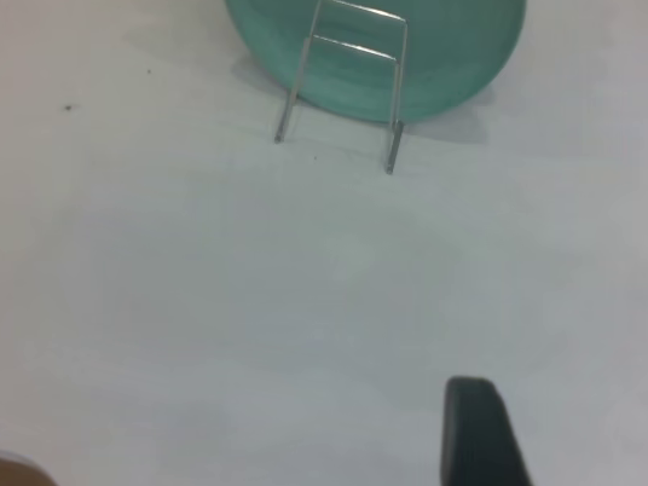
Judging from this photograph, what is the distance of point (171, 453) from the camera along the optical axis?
1.361 ft

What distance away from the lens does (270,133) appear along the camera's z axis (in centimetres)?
53.9

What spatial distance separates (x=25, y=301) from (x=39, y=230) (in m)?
0.052

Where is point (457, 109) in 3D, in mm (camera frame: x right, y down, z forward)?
(103, -103, 569)

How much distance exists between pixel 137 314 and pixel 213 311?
0.153ft

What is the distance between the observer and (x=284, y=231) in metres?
0.497

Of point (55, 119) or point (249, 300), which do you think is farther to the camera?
point (55, 119)

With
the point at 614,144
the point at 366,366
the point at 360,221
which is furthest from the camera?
the point at 614,144

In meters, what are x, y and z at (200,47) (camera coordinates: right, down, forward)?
(-0.097, -0.152, 0.576)

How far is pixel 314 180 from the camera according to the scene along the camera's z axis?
0.522 m

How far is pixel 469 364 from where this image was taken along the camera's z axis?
1.513 feet

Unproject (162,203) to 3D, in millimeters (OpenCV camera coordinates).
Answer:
(-110, -27, 499)

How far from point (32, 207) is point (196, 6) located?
22.0 cm

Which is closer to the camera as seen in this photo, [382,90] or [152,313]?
[152,313]

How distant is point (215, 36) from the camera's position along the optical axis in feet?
1.914

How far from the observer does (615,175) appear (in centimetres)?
55.1

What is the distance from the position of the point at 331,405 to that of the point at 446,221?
0.158 m

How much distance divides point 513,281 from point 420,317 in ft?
0.236

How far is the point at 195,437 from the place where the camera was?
421 millimetres

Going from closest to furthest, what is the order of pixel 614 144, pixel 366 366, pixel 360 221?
pixel 366 366 < pixel 360 221 < pixel 614 144

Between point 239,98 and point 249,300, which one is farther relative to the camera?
point 239,98

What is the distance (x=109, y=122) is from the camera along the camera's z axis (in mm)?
530

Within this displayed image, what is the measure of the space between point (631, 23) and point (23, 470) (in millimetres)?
580
